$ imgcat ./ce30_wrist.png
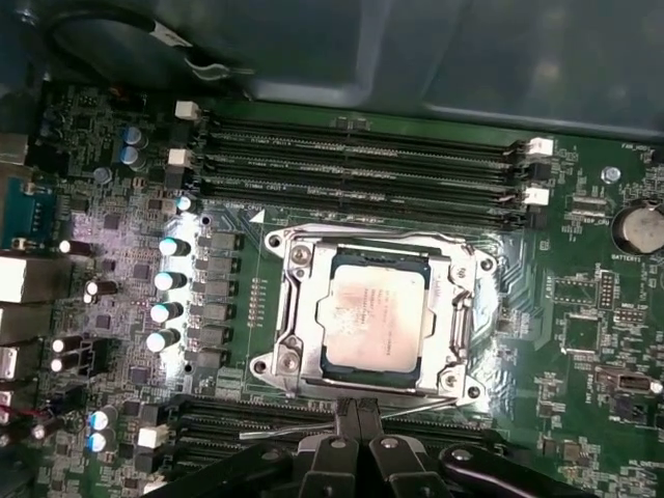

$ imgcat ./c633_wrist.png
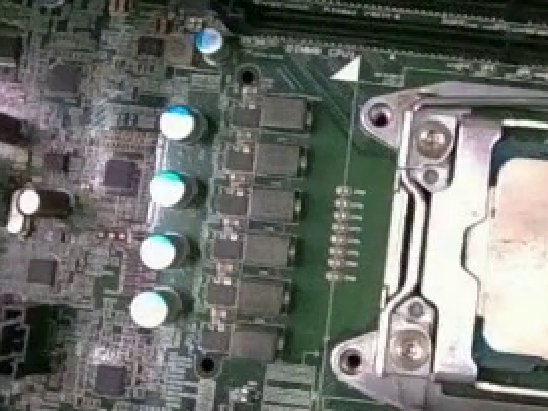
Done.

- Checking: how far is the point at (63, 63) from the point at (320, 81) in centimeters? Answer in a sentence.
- It comes to 6.2 cm.
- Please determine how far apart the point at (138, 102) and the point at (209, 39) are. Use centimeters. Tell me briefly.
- ~2.4 cm
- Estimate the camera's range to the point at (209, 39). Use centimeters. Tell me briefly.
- Estimated at 18.5 cm.
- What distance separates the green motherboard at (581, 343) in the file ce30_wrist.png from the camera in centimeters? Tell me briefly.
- Around 18.2 cm.
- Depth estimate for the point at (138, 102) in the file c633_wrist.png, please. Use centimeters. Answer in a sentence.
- I'd say 19.6 cm.
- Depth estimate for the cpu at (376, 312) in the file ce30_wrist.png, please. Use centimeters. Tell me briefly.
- About 17.5 cm.
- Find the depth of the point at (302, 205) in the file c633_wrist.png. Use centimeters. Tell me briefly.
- Roughly 18.8 cm from the viewpoint.
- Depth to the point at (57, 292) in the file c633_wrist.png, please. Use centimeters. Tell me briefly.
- 19.7 cm.
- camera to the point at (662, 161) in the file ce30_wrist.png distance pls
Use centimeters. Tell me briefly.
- Maybe 18.5 cm.
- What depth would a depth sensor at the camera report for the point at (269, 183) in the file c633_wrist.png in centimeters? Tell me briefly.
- Approximately 18.8 cm.
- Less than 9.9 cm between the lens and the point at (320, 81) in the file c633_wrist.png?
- no
